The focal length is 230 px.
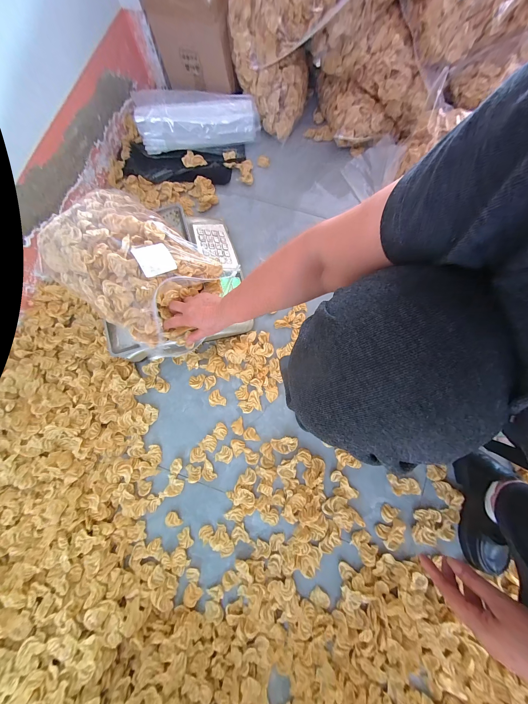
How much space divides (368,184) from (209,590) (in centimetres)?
115.7

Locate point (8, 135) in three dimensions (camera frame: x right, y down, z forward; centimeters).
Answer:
(-76.6, -64.9, 68.7)

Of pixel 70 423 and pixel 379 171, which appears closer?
pixel 70 423

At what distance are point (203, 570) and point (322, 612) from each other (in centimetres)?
28.2

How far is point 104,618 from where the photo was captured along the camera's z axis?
481mm

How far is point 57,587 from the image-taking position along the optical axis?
491mm

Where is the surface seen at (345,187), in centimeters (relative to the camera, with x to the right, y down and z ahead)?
(24.9, -50.4, 70.3)

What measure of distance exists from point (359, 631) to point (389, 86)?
1.311m

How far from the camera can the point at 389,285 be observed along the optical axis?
164mm

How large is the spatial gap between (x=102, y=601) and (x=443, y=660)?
729 millimetres

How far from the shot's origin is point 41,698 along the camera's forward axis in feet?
1.380

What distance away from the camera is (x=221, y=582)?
530 millimetres

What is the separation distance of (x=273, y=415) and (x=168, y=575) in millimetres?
437

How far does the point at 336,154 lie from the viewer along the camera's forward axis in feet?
2.344

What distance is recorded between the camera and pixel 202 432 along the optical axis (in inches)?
23.10

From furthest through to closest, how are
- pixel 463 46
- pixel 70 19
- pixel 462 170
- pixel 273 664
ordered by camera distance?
1. pixel 70 19
2. pixel 463 46
3. pixel 273 664
4. pixel 462 170

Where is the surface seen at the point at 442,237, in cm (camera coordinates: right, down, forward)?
(12.6, -8.1, 16.2)

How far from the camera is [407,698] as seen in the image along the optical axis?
47.9 centimetres

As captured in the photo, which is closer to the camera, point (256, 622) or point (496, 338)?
point (496, 338)

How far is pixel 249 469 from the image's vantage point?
570 mm

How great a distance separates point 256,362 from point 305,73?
835 mm

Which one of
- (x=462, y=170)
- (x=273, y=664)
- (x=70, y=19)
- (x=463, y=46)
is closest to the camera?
(x=462, y=170)
